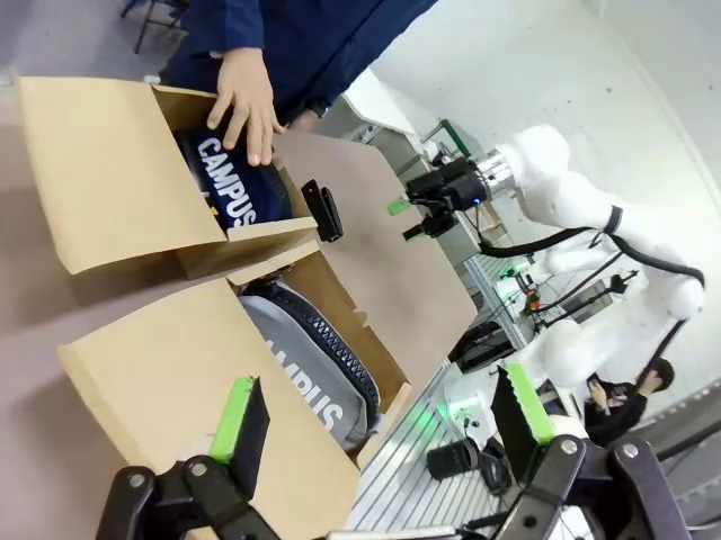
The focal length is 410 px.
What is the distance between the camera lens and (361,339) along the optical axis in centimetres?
55.8

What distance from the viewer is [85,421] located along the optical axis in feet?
0.945

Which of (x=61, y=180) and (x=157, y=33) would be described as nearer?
(x=61, y=180)

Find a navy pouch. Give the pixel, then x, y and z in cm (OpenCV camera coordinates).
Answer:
(231, 191), at (-16.8, -11.0, 50.9)

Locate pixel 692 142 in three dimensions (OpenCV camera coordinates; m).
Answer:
(2.784, -1.122, 2.476)

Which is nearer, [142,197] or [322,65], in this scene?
[142,197]

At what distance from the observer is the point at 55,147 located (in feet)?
0.913

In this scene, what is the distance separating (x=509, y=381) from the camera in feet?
0.398

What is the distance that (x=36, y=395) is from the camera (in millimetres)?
261

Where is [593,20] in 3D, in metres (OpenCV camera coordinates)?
(2.020, -2.216, 2.635)

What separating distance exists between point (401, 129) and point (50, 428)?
1.617 metres

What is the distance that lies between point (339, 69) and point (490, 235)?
1625 mm

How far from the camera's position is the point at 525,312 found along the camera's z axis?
218.9cm

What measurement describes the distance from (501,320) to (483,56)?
244.6cm

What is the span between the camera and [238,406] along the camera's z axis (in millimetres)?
114

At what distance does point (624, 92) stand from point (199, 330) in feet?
12.169

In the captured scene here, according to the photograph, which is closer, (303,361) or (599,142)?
(303,361)

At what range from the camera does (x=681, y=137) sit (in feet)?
8.289
